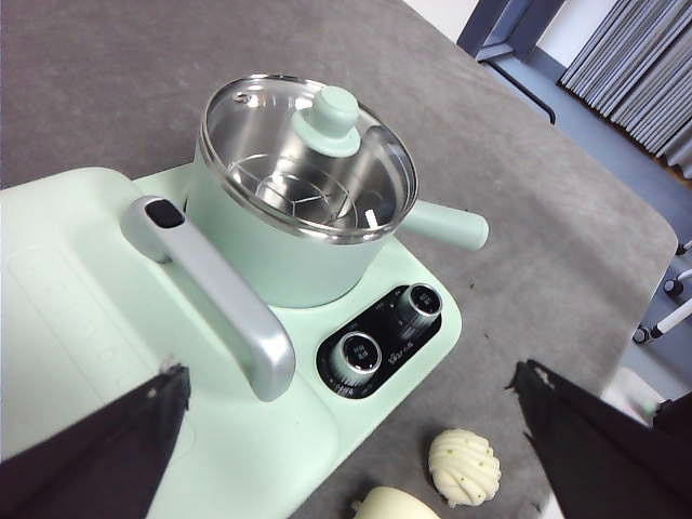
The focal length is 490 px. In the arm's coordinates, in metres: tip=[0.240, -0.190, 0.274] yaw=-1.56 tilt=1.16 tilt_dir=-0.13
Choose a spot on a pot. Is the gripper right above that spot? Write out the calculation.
Pot: at (277, 146)
Going straight down, the gripper lands: below the image
Gap right in the image ≈ -0.027 m
Gap up in the image ≈ 0.244 m
Image right, in the arm's axes = (cos(yaw), sin(yaw)) = (cos(-1.56), sin(-1.56)) = (0.011, -1.000)
Image up, in the arm's axes = (-sin(yaw), cos(yaw)) = (1.000, 0.011)
Move = gap right × image right + gap up × image up = -0.027 × (0.011, -1.000) + 0.244 × (1.000, 0.011) = (0.244, 0.030) m
New position = tip + move = (0.240, -0.190) + (0.244, 0.030) = (0.484, -0.160) m
Distance to move = √(0.244² + 0.030²) = 0.246 m
Lined up (within 0.02 m)? 0.246 ≥ 0.02, so no
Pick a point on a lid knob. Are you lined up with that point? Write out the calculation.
Lid knob: at (322, 124)
Going straight down, the gripper lands: below the image
Gap right in the image ≈ -0.004 m
Gap up in the image ≈ 0.217 m
Image right, in the arm's axes = (cos(yaw), sin(yaw)) = (cos(-1.56), sin(-1.56)) = (0.011, -1.000)
Image up, in the arm's axes = (-sin(yaw), cos(yaw)) = (1.000, 0.011)
Move = gap right × image right + gap up × image up = -0.004 × (0.011, -1.000) + 0.217 × (1.000, 0.011) = (0.217, 0.006) m
New position = tip + move = (0.240, -0.190) + (0.217, 0.006) = (0.457, -0.184) m
Distance to move = √(0.217² + 0.006²) = 0.217 m
Lined up (within 0.02 m)? 0.217 ≥ 0.02, so no
